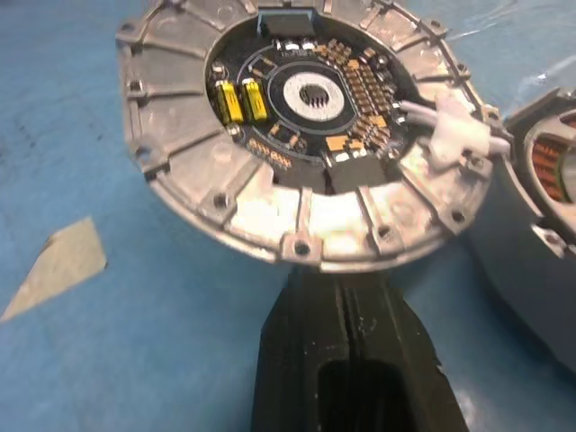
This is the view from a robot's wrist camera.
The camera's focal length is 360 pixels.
The distance from the camera to pixel column 76, row 190 is 130 mm.
The depth at the small pale scrap near column 58, row 265 is 108 mm.
Pixel column 29, row 208 appears at a camera distance of 124 mm.
Seen from the camera, pixel column 119, row 281 lies at a depth of 104 mm.
The estimated depth of pixel column 510, row 148 from the camera is 94 mm.
A straight line from the small pale scrap near column 58, row 265 to pixel column 338, row 40 would be 109 mm long.
